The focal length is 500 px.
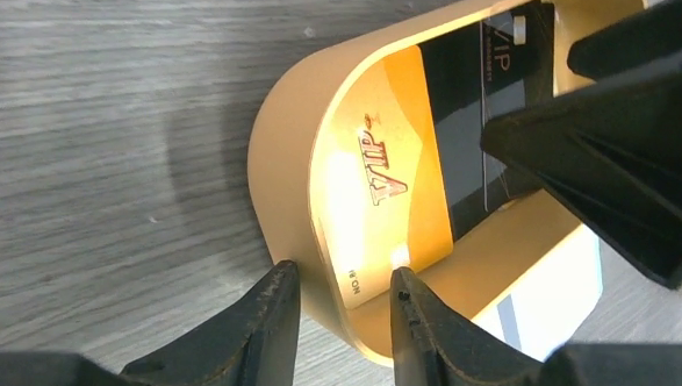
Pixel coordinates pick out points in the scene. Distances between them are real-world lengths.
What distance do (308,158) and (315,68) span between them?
1.23 inches

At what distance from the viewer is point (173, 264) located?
0.151 metres

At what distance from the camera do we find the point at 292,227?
0.137 m

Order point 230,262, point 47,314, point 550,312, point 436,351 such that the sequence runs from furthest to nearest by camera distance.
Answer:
point 550,312, point 230,262, point 47,314, point 436,351

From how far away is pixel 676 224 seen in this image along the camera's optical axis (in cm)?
14.1

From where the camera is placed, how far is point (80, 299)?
0.450 feet

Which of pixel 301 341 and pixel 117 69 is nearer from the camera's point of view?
pixel 117 69

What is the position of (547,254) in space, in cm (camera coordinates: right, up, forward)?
(8.3, -2.5, 19.9)

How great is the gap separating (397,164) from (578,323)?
193 mm

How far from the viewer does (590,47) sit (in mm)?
215

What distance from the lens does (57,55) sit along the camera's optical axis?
0.411ft

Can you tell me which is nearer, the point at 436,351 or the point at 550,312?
the point at 436,351

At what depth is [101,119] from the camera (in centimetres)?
13.4

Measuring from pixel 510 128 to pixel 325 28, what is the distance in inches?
2.80

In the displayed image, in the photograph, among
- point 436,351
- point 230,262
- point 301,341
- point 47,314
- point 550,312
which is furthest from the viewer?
point 550,312

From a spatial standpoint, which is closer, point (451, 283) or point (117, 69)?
point (117, 69)

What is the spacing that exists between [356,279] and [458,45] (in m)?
0.097

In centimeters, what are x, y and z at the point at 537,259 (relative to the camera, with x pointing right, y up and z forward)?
(7.8, -2.6, 19.6)

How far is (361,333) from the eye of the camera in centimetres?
16.3

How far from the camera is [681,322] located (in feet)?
1.474

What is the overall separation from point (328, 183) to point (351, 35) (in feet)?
0.174

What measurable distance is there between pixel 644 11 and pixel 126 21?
18.9 centimetres

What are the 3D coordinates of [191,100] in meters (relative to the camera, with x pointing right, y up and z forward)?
(-0.043, 0.027, 0.147)
